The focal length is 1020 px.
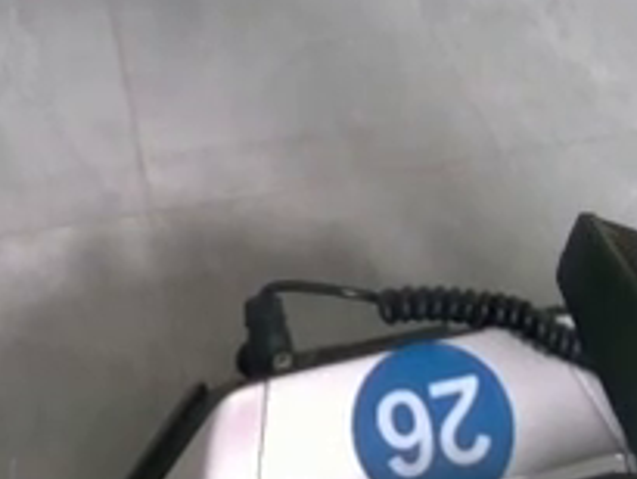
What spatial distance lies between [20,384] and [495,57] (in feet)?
1.644

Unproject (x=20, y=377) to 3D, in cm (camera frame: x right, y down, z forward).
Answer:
(-23.4, 10.9, 76.8)

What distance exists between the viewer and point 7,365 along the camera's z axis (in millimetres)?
767

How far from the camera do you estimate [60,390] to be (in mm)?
777

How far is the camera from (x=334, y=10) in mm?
906

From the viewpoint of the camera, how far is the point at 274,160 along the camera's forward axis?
86.6 cm

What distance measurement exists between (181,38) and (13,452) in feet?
1.210

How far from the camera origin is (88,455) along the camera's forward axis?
2.547 feet

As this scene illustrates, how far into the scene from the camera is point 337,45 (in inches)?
35.50

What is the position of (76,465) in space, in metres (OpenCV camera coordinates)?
(-0.190, 0.178, 0.772)

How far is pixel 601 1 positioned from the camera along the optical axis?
3.252 ft

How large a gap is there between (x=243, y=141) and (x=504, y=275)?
0.252 meters

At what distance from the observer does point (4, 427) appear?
758 mm

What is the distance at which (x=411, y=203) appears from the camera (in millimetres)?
898

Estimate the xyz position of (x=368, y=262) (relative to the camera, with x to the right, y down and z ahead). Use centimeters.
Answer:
(3.7, 2.1, 87.7)

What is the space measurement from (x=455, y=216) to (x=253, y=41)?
22.7cm

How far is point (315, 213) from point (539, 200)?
0.203m
